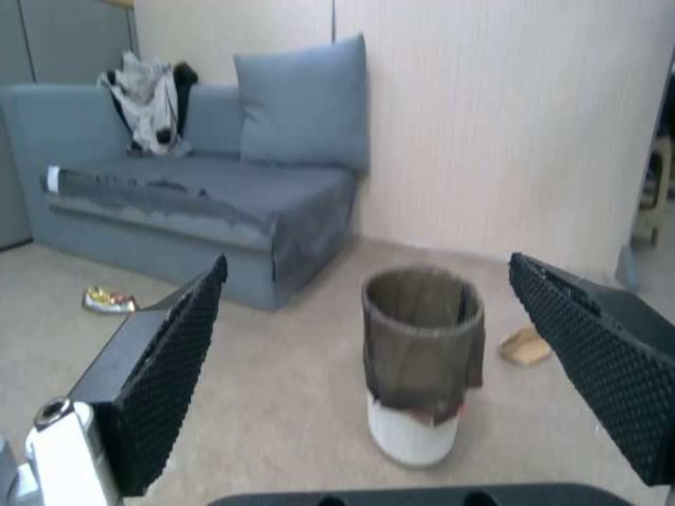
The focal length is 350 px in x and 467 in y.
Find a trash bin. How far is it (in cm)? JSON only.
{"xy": [422, 311], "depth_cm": 84.6}
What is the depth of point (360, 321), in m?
1.20
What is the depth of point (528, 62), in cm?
143.5
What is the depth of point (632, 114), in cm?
136.6
